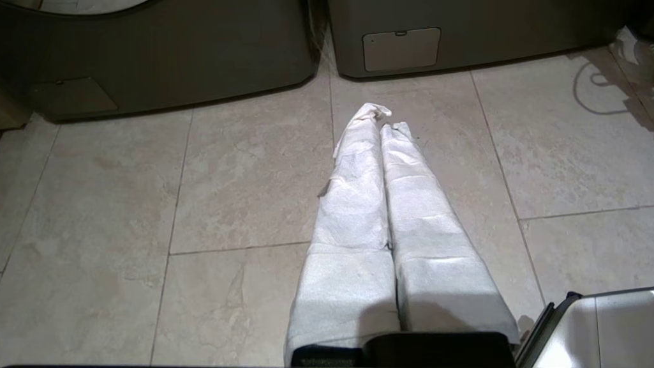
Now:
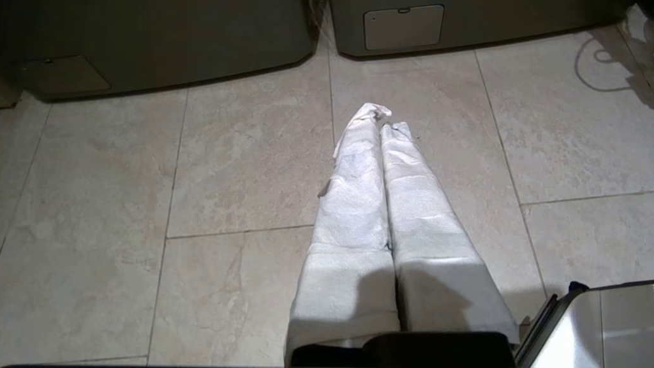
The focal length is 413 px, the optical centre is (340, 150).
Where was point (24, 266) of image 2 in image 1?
[28, 283]
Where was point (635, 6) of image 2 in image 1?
[624, 29]
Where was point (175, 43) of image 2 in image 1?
[182, 65]
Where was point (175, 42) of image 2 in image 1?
[181, 64]
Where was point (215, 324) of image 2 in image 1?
[216, 340]
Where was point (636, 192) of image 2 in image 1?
[632, 207]
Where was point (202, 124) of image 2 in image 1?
[206, 144]
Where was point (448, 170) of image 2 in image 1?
[447, 186]
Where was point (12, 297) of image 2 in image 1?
[15, 314]
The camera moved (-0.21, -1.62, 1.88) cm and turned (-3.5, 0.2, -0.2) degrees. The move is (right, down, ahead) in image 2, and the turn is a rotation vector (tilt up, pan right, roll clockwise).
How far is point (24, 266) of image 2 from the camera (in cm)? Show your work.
Same point in image 1: (28, 283)
Lens distortion: small
With the camera's turn undone = (28, 283) rotated by (3.5, -0.2, 0.2) degrees = (31, 255)
Disparity in y = 255 − 266 = -11 px
Pixels from centre = 255 − 150 = 105 px
Depth = (focal length × move down − pixels from centre × move ahead) / disparity = (413 × (-1.62) − 105 × 1.88) / (-11) = (-669.06 − 197.4) / (-11) = -866.46 / (-11) = 78.8 cm
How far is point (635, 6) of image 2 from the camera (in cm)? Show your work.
Same point in image 1: (624, 29)
Lens distortion: small
With the camera's turn undone = (624, 29) rotated by (3.5, -0.2, 0.2) degrees = (628, 2)
Disparity in x = 628 − 635 = -7 px, too small to triangulate
Depth ≈ 97.4 cm
